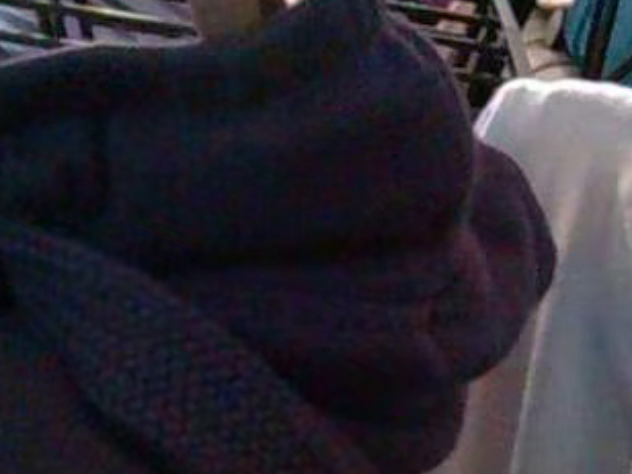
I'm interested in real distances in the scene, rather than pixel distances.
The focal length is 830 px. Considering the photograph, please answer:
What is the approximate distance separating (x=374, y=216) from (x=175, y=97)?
0.068 ft

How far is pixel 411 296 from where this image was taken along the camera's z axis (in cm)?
8.1

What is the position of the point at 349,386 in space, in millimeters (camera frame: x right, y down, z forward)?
(3, 14, 77)

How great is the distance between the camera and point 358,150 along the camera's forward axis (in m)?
0.073

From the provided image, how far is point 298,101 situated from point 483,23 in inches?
32.13

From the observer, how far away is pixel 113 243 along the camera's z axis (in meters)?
0.070

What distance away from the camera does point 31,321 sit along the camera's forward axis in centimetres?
6.7

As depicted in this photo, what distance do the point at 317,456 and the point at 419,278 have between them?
23 mm

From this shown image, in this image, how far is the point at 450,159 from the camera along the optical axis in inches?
3.15

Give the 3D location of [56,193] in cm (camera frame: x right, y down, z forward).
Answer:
(-2.2, -0.3, 7.0)

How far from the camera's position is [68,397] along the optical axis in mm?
65

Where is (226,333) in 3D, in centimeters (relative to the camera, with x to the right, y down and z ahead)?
(-0.7, 0.8, 6.8)

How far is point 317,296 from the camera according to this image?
74mm

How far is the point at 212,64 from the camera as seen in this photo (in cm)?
7.0

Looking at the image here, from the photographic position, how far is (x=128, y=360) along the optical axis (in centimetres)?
6.3

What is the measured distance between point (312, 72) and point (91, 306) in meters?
0.026

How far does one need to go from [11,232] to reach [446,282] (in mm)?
43

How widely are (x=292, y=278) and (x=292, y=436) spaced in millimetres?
15
